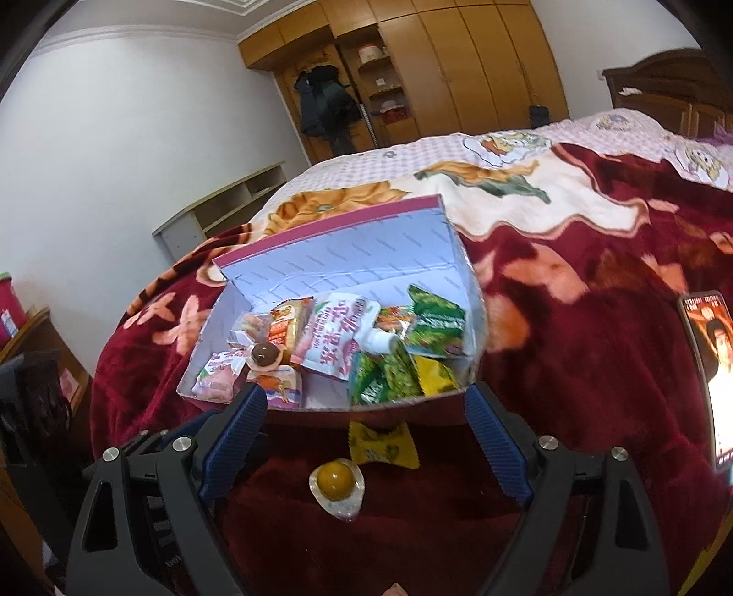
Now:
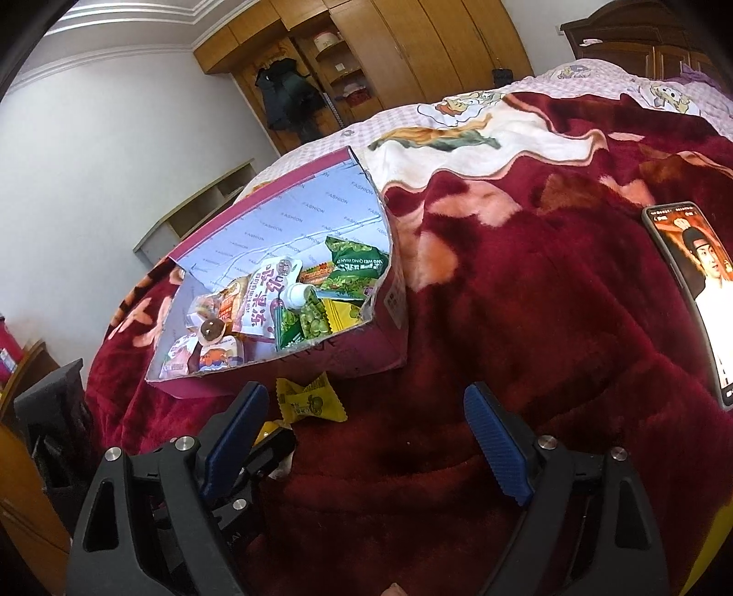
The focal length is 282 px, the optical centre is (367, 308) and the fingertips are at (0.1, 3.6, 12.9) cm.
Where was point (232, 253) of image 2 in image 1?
[285, 271]
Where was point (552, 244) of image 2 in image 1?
[612, 329]
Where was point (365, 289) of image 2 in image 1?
[449, 347]
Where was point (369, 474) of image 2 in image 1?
[438, 519]
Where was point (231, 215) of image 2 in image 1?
[295, 235]
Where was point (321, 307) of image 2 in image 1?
[408, 361]
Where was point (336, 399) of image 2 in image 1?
[412, 449]
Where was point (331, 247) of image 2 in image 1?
[414, 297]
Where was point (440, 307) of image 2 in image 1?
[512, 371]
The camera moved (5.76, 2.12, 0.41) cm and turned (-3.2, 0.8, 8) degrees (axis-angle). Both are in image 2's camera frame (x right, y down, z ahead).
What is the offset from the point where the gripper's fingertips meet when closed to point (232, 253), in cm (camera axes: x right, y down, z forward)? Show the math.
In image 1: (285, 271)
Lens distortion: too large to triangulate
Depth: about 30.9 cm
Right of the camera: about -16.4 cm
Down from the camera: about -6.6 cm
Offset = (right, down, depth) - fingertips = (-16.4, -6.6, 30.9) - (0.1, 3.6, 12.9) = (-16.5, -10.2, 18.0) cm
Would closing now pinch that exact spot? no
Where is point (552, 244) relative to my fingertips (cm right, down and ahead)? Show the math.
In image 1: (612, 329)
Lens distortion: too large to triangulate
Depth: about 12.3 cm
Right of the camera: about 9.8 cm
Down from the camera: about -3.4 cm
Offset = (right, down, depth) - fingertips = (9.8, -3.4, 12.3) - (0.1, 3.6, 12.9) = (9.7, -7.0, -0.6) cm
Would closing now pinch that exact spot? no
